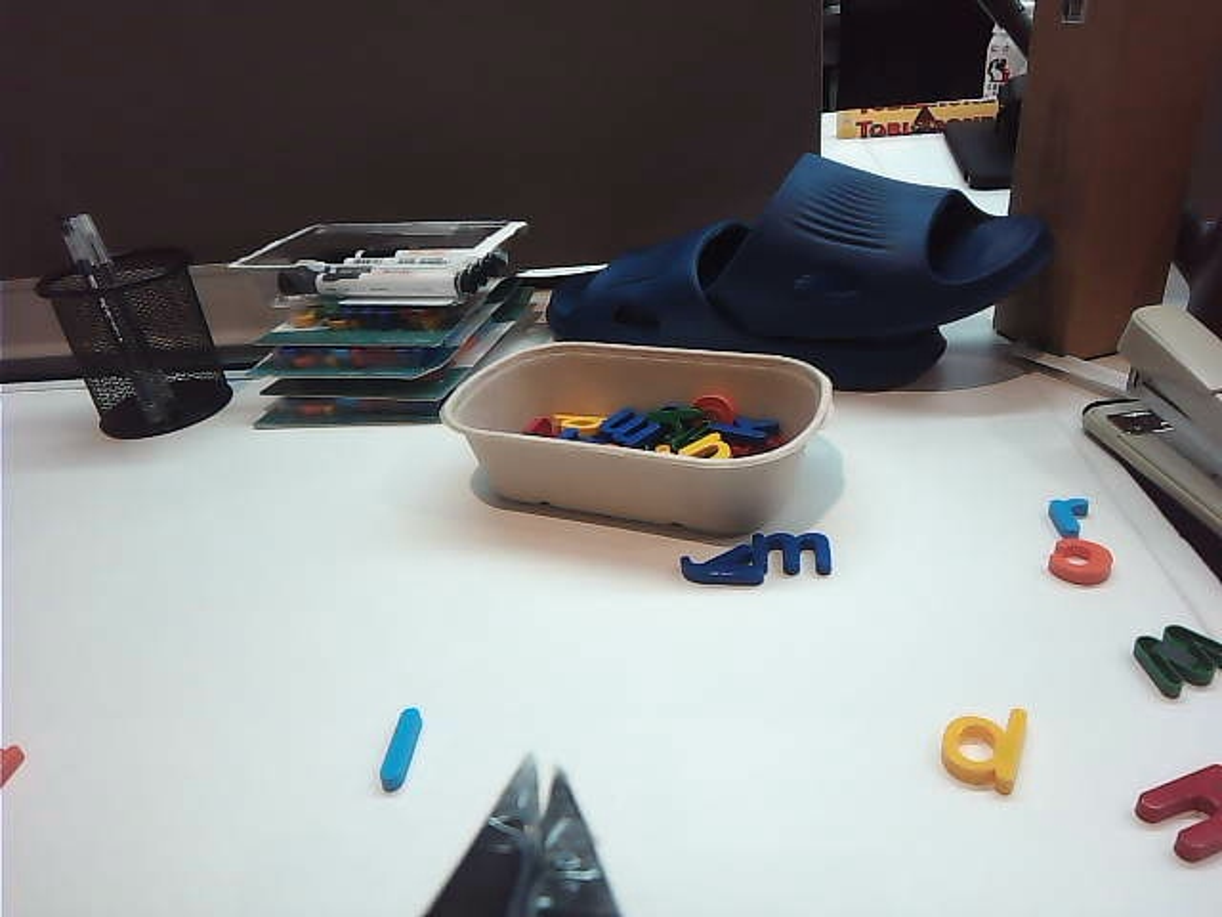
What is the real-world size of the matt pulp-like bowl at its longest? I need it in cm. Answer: About 17.3 centimetres.
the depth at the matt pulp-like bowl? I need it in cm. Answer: About 37.6 centimetres.
